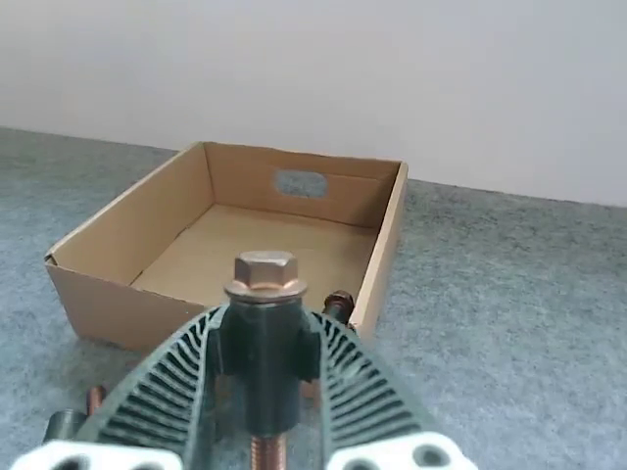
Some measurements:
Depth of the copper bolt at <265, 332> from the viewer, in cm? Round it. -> I'd estimate 11 centimeters.
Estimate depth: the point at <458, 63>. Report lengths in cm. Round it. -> 42 centimeters from the camera.
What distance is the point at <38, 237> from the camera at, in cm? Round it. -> About 43 centimeters.
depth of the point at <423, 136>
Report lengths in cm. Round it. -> Close to 46 centimeters.
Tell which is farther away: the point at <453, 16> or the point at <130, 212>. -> That would be the point at <453, 16>.
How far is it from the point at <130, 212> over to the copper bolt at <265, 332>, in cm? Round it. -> About 26 centimeters apart.
